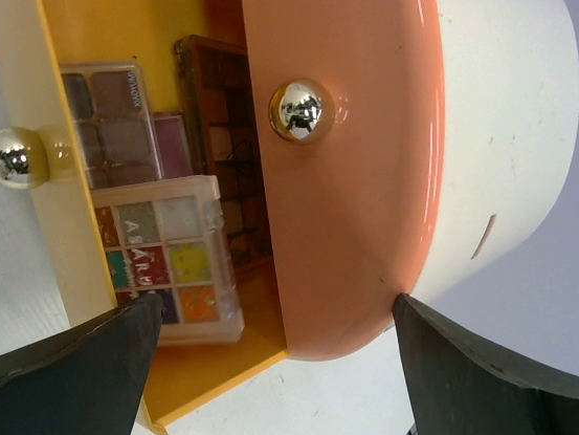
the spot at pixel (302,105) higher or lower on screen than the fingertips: Higher.
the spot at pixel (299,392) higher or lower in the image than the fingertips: Lower.
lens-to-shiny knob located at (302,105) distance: 14 cm.
